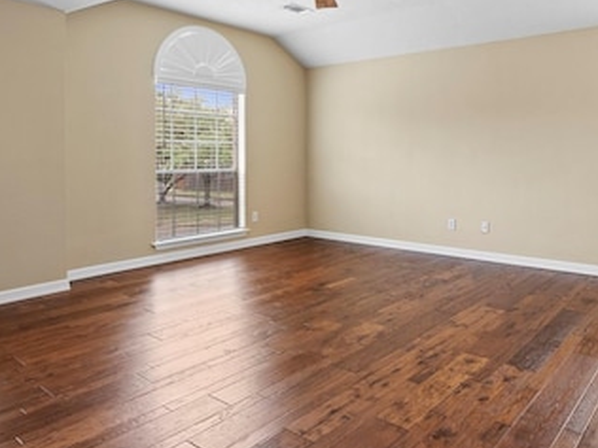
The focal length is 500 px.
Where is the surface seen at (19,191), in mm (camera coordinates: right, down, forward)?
(-2341, -316, 4554)

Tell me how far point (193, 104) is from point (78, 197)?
165 centimetres

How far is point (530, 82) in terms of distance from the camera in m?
4.92

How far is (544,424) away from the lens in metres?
2.28

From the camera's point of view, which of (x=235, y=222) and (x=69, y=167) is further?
(x=235, y=222)

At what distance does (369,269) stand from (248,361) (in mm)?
2448

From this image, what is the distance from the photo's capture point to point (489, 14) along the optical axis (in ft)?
15.4

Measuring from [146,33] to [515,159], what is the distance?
4235 mm

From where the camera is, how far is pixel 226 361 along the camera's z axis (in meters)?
3.16

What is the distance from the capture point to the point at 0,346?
3593mm

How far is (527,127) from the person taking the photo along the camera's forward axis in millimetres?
5003

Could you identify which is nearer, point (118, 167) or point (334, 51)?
point (118, 167)

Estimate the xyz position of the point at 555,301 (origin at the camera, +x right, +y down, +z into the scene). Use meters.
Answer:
(2.13, 0.63, 4.00)

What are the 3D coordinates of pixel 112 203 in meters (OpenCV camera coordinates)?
(-1.88, -0.26, 5.39)

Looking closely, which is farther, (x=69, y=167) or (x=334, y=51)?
(x=334, y=51)

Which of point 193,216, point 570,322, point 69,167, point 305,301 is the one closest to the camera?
point 570,322

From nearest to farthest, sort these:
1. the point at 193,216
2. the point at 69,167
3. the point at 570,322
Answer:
the point at 570,322
the point at 69,167
the point at 193,216

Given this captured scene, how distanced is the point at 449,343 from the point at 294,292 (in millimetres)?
1656

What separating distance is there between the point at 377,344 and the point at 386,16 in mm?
3719

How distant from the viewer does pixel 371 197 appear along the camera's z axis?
665 cm

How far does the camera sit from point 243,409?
259cm

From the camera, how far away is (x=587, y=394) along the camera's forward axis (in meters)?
2.52

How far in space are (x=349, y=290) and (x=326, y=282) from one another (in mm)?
332
